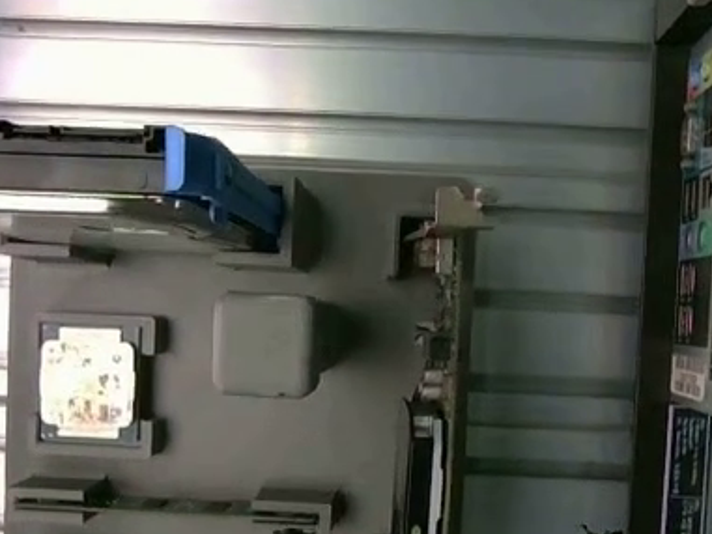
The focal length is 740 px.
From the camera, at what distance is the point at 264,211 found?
11.11 inches

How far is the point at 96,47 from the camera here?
368mm

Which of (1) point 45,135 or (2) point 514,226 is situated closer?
(1) point 45,135

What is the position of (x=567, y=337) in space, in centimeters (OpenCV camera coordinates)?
(10.0, 3.3, 34.0)

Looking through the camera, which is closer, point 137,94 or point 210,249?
point 210,249

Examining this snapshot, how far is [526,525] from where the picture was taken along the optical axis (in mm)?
337

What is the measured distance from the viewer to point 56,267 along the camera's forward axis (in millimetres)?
355

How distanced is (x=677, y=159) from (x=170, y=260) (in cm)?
23.5

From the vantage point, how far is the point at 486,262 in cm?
34.6

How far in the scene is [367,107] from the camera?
1.162ft

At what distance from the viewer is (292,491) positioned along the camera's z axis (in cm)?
33.3

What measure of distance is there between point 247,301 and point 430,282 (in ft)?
0.492

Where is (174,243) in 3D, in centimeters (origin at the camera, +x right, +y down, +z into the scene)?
(-7.1, -0.9, 29.9)

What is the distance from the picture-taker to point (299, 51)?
1.176ft

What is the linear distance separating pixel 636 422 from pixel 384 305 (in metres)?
0.127

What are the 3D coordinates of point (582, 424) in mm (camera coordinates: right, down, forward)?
(107, 75, 337)

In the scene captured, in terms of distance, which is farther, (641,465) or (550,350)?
(550,350)

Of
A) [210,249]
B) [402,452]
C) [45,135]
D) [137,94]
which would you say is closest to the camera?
[45,135]

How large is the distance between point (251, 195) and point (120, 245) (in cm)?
9.4

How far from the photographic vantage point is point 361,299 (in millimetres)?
343

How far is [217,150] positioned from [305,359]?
62mm

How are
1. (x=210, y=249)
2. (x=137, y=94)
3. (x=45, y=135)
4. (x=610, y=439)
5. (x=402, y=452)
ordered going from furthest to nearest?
(x=137, y=94), (x=610, y=439), (x=210, y=249), (x=402, y=452), (x=45, y=135)

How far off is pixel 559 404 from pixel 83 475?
0.227 metres
